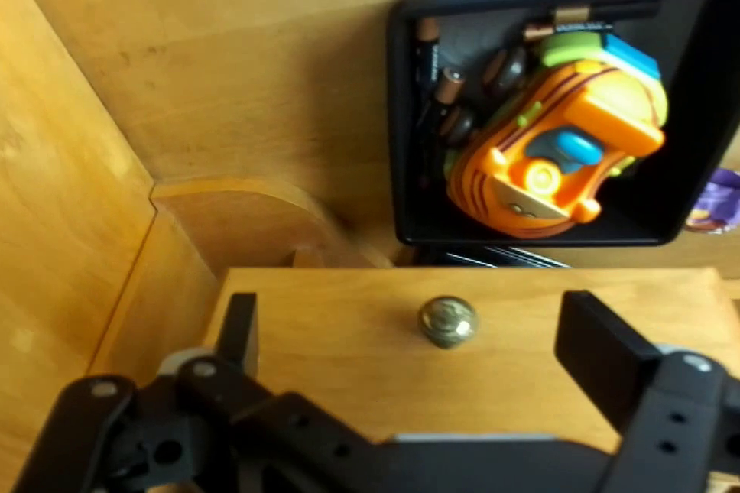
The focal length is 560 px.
**Question:** Ignore everything else; how wide is the orange toy car @ x=579, y=123?
**Answer:** ~6.5 centimeters

**Question:** What's the overall length of the orange toy car @ x=579, y=123?
**Answer:** ~10.6 centimeters

**Question:** Range to the orange toy car @ x=579, y=123?
**Answer:** ~26.3 centimeters

